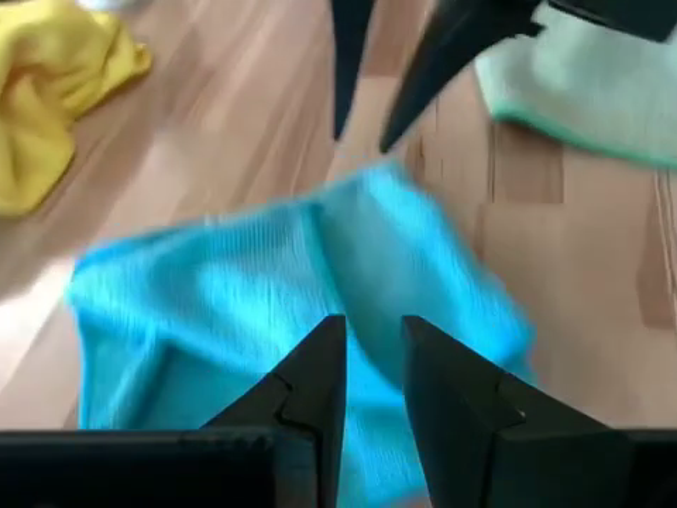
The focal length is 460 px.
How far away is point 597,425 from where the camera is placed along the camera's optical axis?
59mm

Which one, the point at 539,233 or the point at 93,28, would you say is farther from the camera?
the point at 93,28

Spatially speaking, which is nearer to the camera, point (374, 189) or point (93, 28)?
point (374, 189)

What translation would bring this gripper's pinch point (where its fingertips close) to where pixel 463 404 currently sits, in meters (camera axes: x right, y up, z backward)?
(0.008, -0.002, 0.042)

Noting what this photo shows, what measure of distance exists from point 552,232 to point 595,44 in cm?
13.8

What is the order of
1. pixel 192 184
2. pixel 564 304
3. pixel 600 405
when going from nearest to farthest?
pixel 600 405, pixel 564 304, pixel 192 184

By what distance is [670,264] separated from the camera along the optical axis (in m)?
0.215

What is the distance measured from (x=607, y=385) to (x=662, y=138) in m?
0.150

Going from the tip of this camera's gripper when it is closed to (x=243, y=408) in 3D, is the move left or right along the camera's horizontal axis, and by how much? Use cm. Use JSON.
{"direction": "left", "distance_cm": 2.3}

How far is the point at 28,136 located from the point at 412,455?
321 millimetres

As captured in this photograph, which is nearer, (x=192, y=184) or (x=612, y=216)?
(x=612, y=216)

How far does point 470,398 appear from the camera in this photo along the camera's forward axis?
66 millimetres

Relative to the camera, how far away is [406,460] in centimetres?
17.9

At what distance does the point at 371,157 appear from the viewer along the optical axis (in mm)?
285

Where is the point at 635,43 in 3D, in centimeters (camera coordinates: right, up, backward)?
(18.2, 12.9, -27.8)

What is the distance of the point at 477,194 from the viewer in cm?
25.6

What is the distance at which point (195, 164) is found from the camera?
0.307m

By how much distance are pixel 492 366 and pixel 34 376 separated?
246 mm

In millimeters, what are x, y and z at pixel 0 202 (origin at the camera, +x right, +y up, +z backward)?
(-215, 33, -287)

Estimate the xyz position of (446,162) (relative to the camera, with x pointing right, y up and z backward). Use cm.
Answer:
(6.4, 5.4, -27.3)

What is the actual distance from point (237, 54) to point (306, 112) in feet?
0.334

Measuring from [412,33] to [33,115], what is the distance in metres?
0.283

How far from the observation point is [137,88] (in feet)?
1.197

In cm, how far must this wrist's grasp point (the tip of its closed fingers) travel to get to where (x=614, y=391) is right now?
13.6

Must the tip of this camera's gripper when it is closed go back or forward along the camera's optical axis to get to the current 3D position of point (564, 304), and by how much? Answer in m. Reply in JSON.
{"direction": "forward", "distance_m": 0.103}

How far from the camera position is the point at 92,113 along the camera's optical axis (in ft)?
1.158

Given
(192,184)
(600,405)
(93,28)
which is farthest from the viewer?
(93,28)
